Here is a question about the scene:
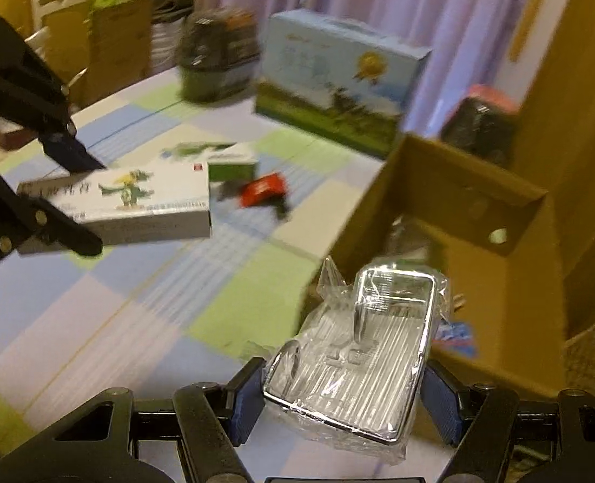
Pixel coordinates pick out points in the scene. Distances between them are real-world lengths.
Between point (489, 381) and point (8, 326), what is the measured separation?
0.460m

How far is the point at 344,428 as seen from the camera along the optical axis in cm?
11.6

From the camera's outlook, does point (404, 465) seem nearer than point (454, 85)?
Yes

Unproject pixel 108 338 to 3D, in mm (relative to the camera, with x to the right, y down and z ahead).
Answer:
(-191, 92, 366)

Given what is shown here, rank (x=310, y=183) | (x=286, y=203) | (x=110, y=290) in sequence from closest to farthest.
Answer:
(x=110, y=290), (x=286, y=203), (x=310, y=183)

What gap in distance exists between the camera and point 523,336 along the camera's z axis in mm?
372

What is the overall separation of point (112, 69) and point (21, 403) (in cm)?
137.5

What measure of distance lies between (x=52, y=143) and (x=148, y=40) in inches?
61.67

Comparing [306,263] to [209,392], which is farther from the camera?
[306,263]

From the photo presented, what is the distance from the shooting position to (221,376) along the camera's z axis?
35.9 centimetres

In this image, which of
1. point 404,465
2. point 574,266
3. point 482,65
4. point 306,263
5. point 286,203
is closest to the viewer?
point 404,465

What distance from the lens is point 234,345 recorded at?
0.389 meters

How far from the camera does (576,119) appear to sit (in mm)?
631

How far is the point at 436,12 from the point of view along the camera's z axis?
1297mm

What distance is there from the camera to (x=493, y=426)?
0.070 m

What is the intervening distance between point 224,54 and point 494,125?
496 millimetres

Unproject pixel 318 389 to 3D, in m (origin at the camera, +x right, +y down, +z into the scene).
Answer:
(0.006, 0.049, 0.128)

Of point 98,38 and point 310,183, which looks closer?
point 310,183

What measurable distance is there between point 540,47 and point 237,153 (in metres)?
0.655

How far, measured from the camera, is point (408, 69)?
584 mm

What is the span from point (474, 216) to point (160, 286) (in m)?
0.426

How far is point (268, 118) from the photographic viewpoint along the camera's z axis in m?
0.754

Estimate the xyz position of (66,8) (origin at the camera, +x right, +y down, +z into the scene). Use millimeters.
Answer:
(-893, -883, 1162)
